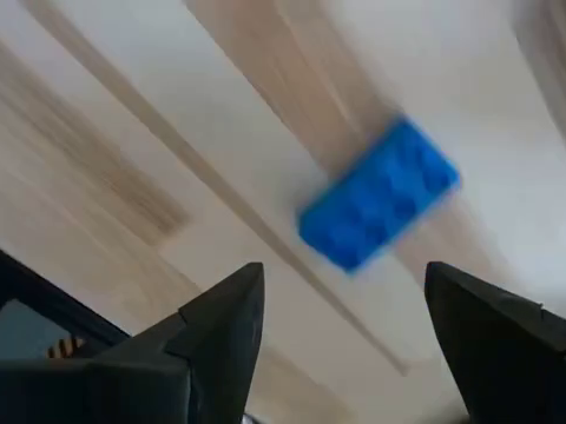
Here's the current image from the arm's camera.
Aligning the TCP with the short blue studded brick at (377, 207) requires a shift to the right.
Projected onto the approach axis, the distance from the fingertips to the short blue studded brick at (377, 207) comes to 5.7 cm.
